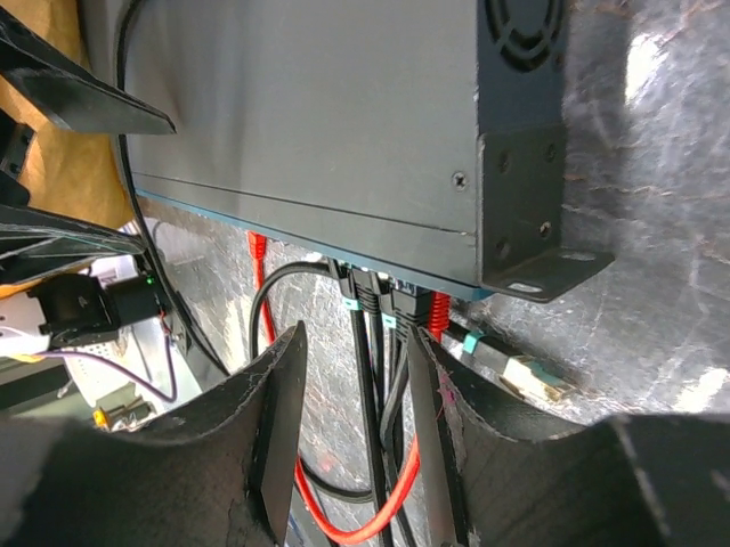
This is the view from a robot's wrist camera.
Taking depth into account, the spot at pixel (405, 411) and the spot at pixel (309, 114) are 6.4 in apart.
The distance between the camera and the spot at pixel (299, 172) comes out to 7.2 in.
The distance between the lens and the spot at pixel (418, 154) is 5.1 in.
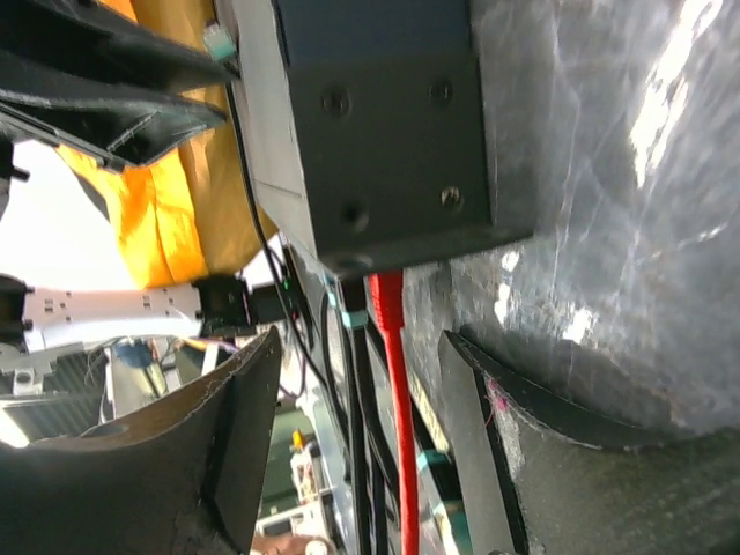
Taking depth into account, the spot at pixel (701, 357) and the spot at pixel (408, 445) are 4.0 in apart.
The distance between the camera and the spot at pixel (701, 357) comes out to 2.5 in.
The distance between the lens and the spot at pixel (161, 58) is 9.8 in.
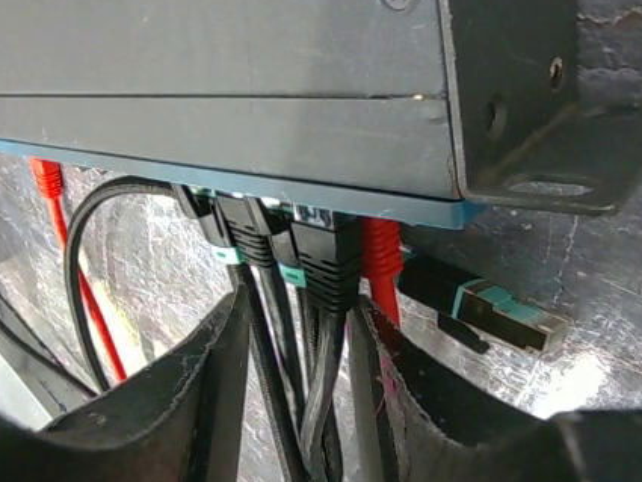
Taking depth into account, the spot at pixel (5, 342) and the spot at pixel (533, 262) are 20.9 in apart.
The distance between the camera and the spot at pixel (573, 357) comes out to 5.5 in.
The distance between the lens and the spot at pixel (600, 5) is 4.0 in.
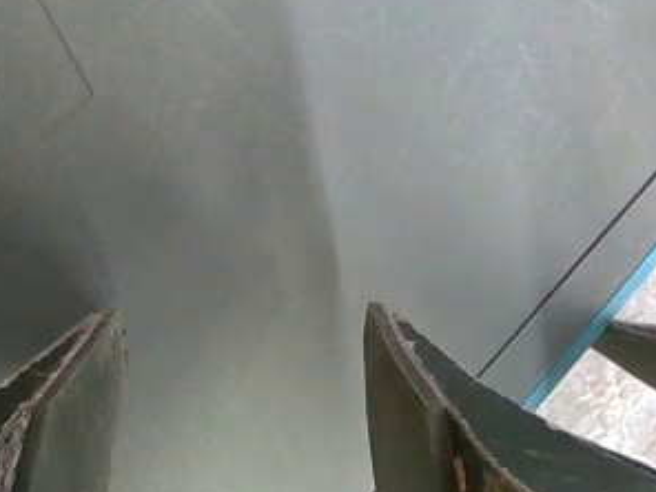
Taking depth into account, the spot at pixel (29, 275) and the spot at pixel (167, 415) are 1.5 in apart.
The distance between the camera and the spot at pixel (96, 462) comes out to 5.0 in.
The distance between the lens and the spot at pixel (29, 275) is 5.6 in.
